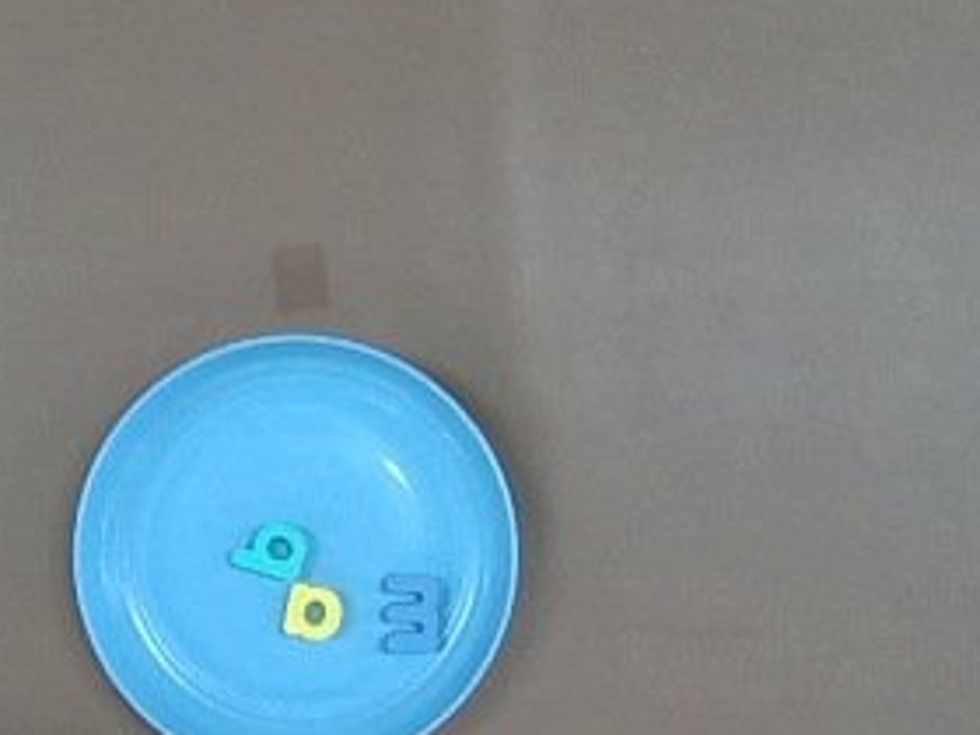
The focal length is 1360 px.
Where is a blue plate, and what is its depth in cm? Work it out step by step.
Location: (295, 537)
Edges: (75, 556), (516, 556)
Span in pixels = 516 - 75 = 441 px
Real span ≈ 19.8 cm
Depth = focal length · real span / span in pixels = 1360 · 19.8 / 441 = 61.1 cm
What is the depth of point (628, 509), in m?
0.631
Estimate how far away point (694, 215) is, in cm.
63.0
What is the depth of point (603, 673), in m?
0.632
